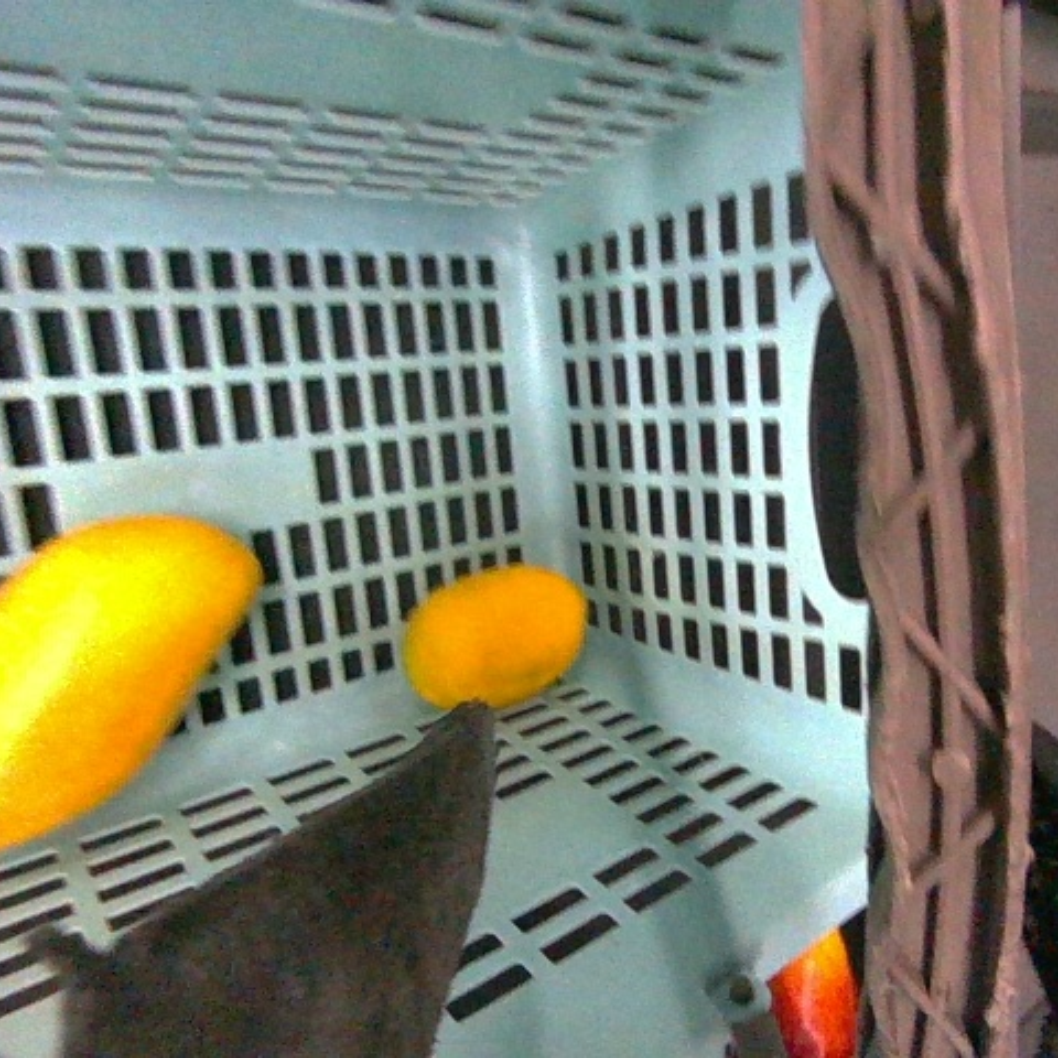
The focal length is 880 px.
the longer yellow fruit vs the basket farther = the basket
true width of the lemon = 8 cm
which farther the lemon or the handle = the lemon
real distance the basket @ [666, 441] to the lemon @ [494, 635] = 11 cm
